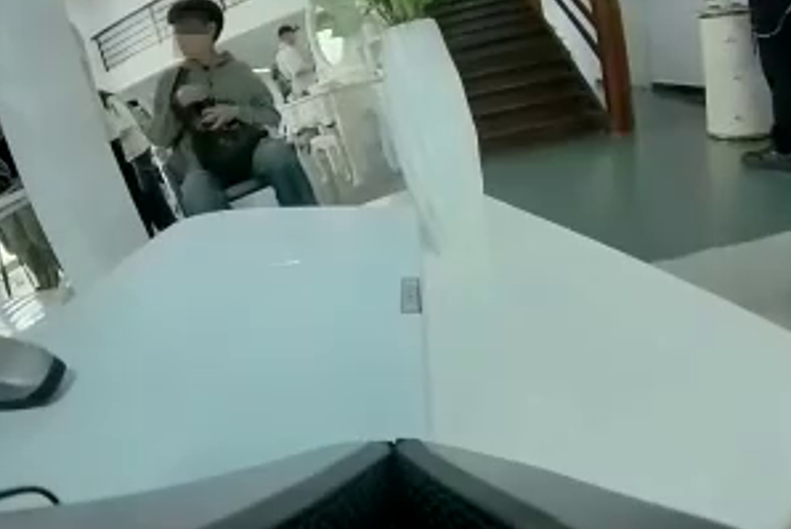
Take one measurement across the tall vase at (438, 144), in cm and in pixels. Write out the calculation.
Real size ≈ 8.3 cm
Opposite edges: (390, 159), (476, 133)
Apparent size = √((476 - 390)² + (159 - 133)²) = 90 px
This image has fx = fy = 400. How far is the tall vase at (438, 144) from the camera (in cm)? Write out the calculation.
Depth = focal length × real size / apparent size = 400 × 8.3 / 90 = 36.9 cm
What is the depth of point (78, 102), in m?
1.092
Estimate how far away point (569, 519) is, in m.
0.064
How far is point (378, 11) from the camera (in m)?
0.312
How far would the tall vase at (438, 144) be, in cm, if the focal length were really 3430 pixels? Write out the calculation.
Depth = focal length × real size / apparent size = 3430 × 8.3 / 90 = 316.3 cm
